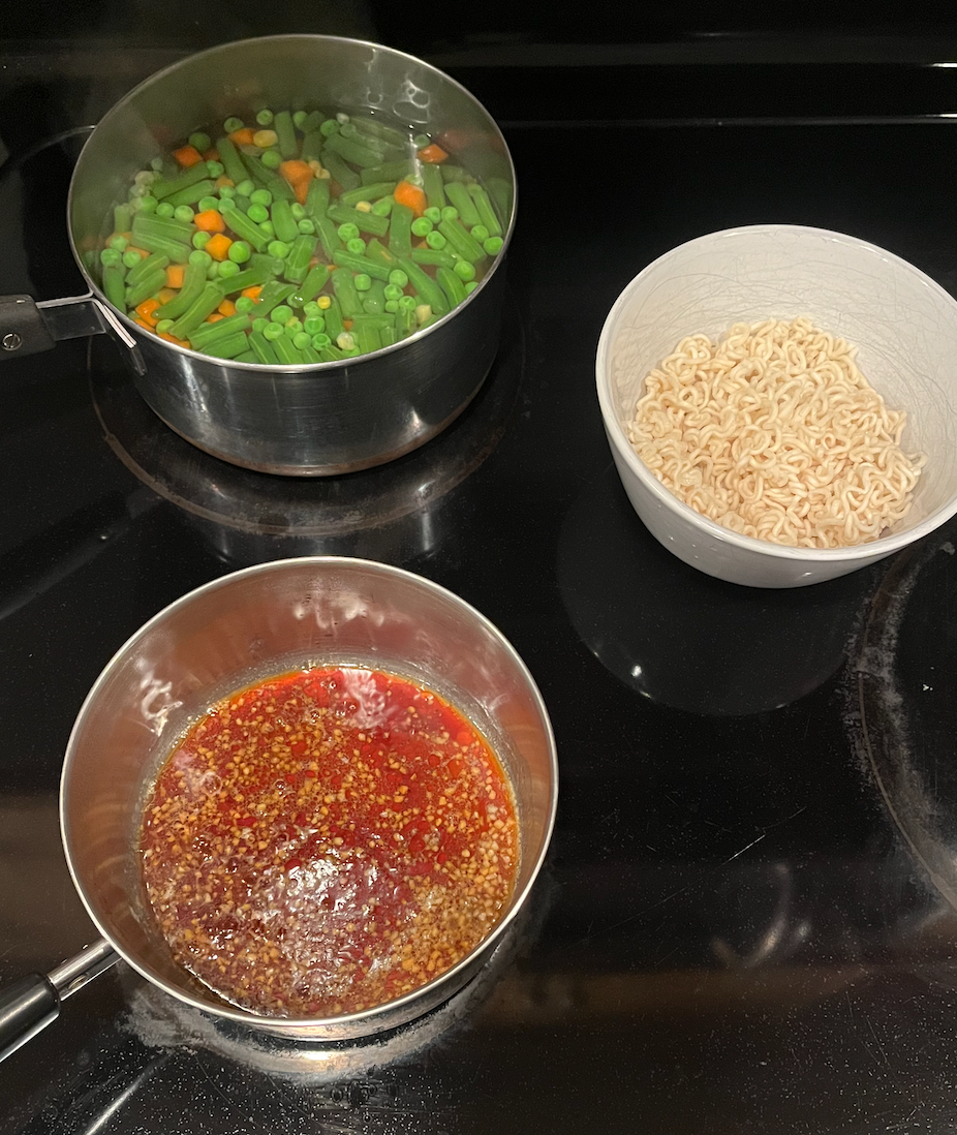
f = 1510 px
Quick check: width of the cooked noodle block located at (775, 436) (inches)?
4.4 in
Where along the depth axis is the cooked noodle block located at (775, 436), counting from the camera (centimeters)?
58.6 cm
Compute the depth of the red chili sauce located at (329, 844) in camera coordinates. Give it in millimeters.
534 mm
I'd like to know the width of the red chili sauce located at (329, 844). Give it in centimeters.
13.2 cm
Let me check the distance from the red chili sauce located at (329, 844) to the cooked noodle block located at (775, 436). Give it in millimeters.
231 mm
